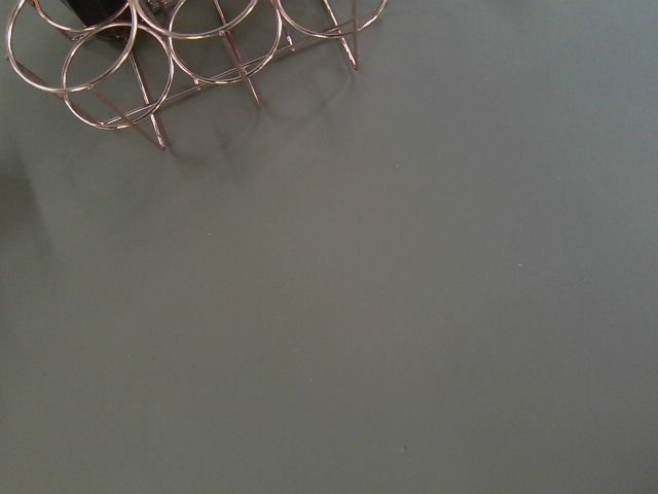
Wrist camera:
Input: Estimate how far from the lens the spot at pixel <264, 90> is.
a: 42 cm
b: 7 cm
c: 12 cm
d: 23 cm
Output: a
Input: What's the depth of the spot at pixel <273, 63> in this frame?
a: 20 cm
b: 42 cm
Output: b
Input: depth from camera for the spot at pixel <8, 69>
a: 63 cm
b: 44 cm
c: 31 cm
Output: b
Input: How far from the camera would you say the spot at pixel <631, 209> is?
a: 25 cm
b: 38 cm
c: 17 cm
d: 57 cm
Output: b
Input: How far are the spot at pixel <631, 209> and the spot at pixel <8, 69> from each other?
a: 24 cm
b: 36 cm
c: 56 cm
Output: c
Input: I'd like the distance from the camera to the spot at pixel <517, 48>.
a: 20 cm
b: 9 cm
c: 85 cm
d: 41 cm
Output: d
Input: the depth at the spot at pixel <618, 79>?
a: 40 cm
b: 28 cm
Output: a
